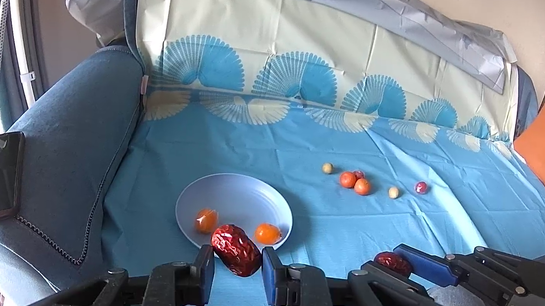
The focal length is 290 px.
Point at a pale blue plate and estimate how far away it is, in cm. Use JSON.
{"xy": [244, 201], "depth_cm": 52.3}
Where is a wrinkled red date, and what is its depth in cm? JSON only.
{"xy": [391, 260], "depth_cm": 17.7}
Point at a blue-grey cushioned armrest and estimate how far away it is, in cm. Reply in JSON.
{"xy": [78, 130], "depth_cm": 41.1}
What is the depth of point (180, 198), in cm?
47.8
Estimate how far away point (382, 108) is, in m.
0.868
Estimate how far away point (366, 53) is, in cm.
77.1
